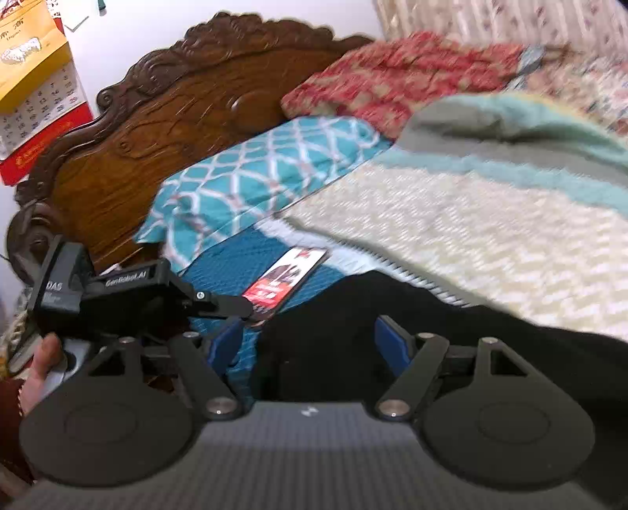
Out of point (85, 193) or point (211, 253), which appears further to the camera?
point (85, 193)

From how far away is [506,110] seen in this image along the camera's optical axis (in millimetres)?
539

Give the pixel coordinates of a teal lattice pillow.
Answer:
[266, 172]

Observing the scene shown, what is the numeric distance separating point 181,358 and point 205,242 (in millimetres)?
617

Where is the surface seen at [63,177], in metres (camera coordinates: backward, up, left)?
(-0.763, 0.273, 0.904)

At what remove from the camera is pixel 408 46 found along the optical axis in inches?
36.58

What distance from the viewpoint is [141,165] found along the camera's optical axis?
929mm

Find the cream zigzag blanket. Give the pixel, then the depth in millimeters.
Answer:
(470, 228), 370 millimeters

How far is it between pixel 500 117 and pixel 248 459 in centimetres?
80.8

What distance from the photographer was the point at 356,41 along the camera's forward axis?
111.4cm

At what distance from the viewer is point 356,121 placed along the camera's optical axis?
840 mm

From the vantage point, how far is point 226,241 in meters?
0.650

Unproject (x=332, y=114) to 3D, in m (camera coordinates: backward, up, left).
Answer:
(-0.917, 0.470, -0.081)

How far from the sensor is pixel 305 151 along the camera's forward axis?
76.6cm

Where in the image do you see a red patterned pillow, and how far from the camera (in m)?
[393,78], 0.866 m

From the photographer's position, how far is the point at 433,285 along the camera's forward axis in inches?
12.41

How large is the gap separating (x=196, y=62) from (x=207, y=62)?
4.6 centimetres

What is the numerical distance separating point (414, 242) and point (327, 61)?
108.7cm

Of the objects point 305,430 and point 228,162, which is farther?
point 228,162

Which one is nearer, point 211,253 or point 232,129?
point 211,253

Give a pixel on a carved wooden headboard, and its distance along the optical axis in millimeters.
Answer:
[157, 117], 906 millimeters

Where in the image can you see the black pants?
(451, 325)
